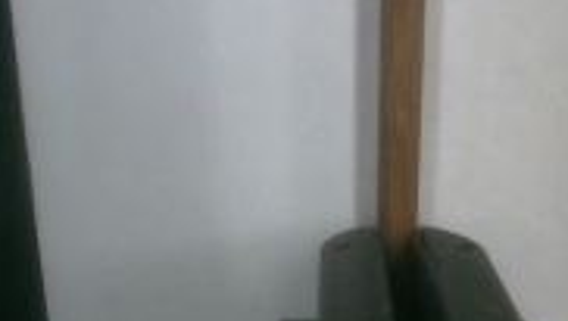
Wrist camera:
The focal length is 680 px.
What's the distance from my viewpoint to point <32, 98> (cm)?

roughly 10.8 cm

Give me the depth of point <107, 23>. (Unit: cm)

roughly 10.8 cm

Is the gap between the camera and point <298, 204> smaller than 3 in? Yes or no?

no

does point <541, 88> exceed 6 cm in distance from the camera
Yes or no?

yes

